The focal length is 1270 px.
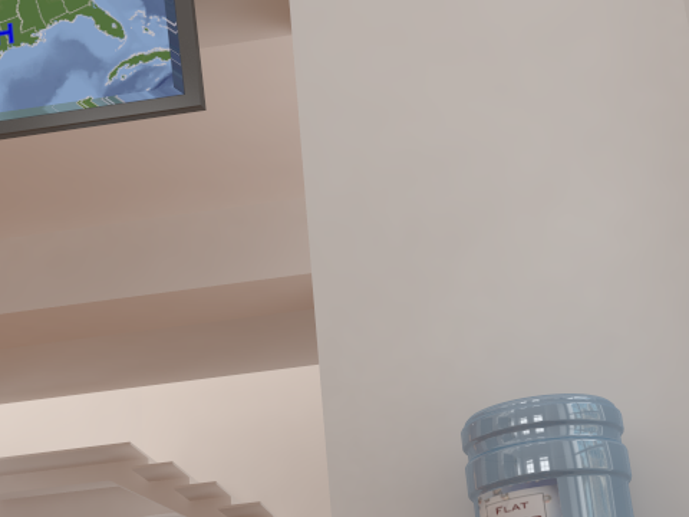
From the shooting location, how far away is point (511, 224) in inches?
135

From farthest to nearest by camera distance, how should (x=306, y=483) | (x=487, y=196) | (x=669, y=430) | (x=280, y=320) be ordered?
(x=306, y=483)
(x=280, y=320)
(x=487, y=196)
(x=669, y=430)

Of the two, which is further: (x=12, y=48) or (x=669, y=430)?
(x=12, y=48)

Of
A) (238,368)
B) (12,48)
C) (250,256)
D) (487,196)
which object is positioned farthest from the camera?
(238,368)

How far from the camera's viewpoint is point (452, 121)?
3567 millimetres

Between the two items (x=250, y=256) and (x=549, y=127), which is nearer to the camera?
(x=549, y=127)

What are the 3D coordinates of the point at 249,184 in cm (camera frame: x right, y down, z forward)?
(-45, -35, 608)

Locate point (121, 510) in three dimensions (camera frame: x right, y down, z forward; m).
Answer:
(-1.74, 1.96, 9.90)

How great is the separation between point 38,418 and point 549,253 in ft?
25.0

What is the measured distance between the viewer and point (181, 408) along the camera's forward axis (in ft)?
33.2

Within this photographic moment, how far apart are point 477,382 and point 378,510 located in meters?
0.42

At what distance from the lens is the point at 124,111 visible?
11.9ft

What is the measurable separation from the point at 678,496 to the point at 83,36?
207 cm

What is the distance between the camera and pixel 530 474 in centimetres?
274

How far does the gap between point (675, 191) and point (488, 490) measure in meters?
1.07

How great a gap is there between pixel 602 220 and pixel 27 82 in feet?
5.51

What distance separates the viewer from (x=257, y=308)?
650 centimetres

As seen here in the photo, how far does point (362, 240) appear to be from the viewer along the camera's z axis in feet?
11.4

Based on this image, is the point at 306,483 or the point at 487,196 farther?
the point at 306,483

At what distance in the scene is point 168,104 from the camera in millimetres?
3629

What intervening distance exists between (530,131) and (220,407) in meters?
6.91

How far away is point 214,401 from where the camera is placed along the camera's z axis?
10.1m

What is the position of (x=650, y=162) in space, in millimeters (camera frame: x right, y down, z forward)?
(829, -258, 3437)
